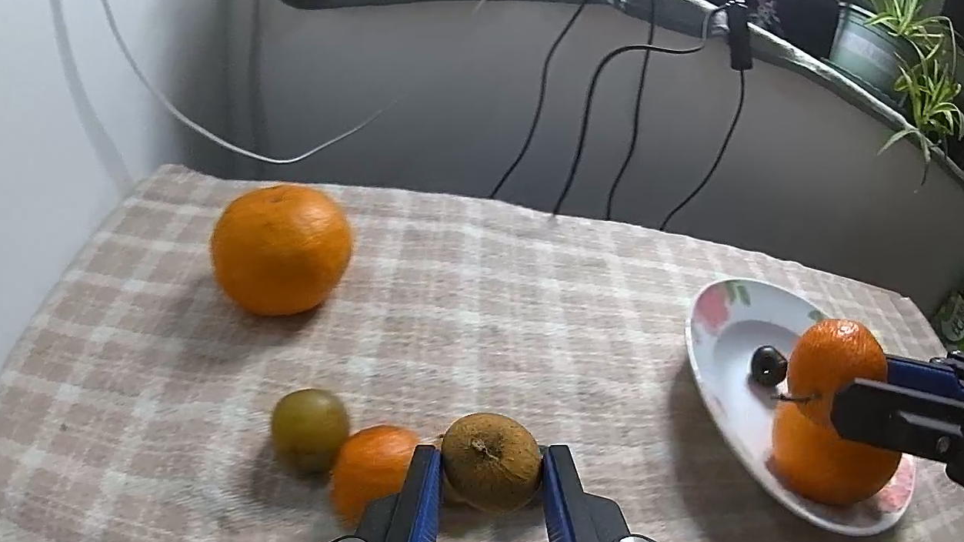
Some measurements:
Is the width of the small brown fruit at [491, 456] smaller than 4 cm?
Answer: Yes.
Pretend the robot grabs the small brown fruit at [491, 456] and brings it to the green fruit at [311, 425]. Does the gripper carry it left or right in the frame?
Answer: Left.
